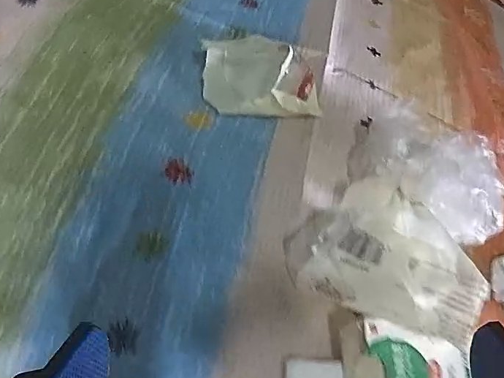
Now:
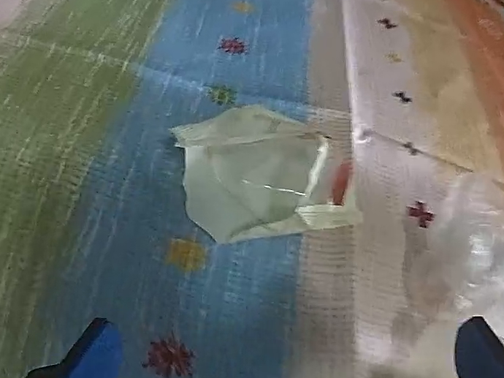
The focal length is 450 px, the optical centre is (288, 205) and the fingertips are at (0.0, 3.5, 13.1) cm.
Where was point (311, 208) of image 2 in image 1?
[282, 94]
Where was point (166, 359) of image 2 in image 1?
[176, 171]
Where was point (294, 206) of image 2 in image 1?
[270, 89]
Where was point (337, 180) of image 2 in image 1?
[303, 81]
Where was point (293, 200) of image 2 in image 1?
[270, 87]
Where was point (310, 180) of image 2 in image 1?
[280, 72]
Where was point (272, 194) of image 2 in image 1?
[260, 88]
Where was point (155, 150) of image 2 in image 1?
[187, 57]
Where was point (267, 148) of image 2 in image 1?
[262, 61]
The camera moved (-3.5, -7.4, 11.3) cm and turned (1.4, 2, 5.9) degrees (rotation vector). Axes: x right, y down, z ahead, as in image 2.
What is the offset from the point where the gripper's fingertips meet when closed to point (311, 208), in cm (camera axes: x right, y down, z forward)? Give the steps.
Match in image 1: (282, 94)
Lens distortion: small
Without the rotation = (282, 94) rotated by (-1.4, -2, -5.9) degrees = (256, 107)
Shift in y = 107 − 208 = -101 px
Pixels from centre = 107 − 205 = -98 px
Depth = (focal length × move down − pixels from centre × move ahead) ÷ shift = (450 × (-7.4) − (-98) × 11.3) ÷ (-101) = (-3330 − (-1107.4)) ÷ (-101) = -2222.6 ÷ (-101) = 22.0 cm
Right of the camera = (x − centre x) × depth ÷ focal length = (311 − 288) × 22.0 ÷ 450 = 1.1 cm
Down from the camera = (y − centre y) × depth ÷ focal length = (208 − 205) × 22.0 ÷ 450 = 0.1 cm
From the fingertips = (right, down, depth) − fingertips = (1.1, 0.1, 22.0) − (0.0, 3.5, 13.1) = (1.1, -3.4, 8.9) cm
Between the fingers? no
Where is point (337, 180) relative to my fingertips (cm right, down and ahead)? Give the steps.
Match in image 1: (303, 81)
Lens distortion: small
Without the rotation = (303, 81) rotated by (-1.4, -2, -5.9) degrees = (275, 93)
Shift in y = 93 − 180 = -87 px
Pixels from centre = 93 − 205 = -112 px
Depth = (focal length × move down − pixels from centre × move ahead) ÷ shift = (450 × (-7.4) − (-112) × 11.3) ÷ (-87) = (-3330 − (-1265.6)) ÷ (-87) = -2064.4 ÷ (-87) = 23.7 cm
Right of the camera = (x − centre x) × depth ÷ focal length = (337 − 288) × 23.7 ÷ 450 = 2.6 cm
Down from the camera = (y − centre y) × depth ÷ focal length = (180 − 205) × 23.7 ÷ 450 = -1.3 cm
From the fingertips = (right, down, depth) − fingertips = (2.6, -1.3, 23.7) − (0.0, 3.5, 13.1) = (2.6, -4.8, 10.6) cm
Between the fingers? no
